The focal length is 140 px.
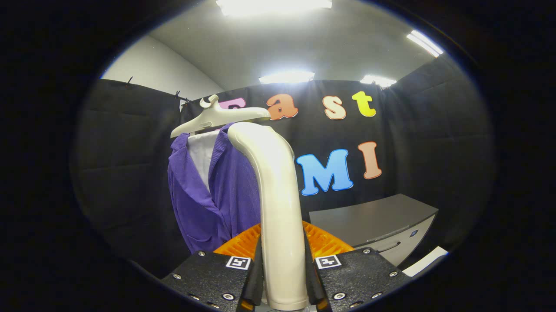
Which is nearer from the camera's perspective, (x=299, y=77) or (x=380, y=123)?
(x=380, y=123)

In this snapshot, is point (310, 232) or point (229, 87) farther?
point (229, 87)

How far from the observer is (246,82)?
2604mm

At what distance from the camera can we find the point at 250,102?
947 millimetres

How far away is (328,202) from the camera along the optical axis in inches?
34.34

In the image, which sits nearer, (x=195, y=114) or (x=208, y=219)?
(x=208, y=219)

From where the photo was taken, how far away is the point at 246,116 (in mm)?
400

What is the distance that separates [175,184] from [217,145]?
212 millimetres

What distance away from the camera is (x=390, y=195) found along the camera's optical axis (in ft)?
2.779

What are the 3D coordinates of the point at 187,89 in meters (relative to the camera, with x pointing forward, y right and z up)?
(1.476, -1.376, 1.214)

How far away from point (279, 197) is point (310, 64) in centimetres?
304.5

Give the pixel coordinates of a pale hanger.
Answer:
(217, 118)

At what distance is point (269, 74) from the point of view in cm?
244.5

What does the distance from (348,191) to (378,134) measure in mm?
554

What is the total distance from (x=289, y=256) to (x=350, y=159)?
940 millimetres

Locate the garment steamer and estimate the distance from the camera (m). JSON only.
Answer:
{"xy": [278, 203], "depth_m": 0.103}

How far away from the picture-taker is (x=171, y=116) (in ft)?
2.934

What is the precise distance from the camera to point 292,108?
94.4 centimetres

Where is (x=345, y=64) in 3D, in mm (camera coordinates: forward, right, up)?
(1987, 1291, 2261)
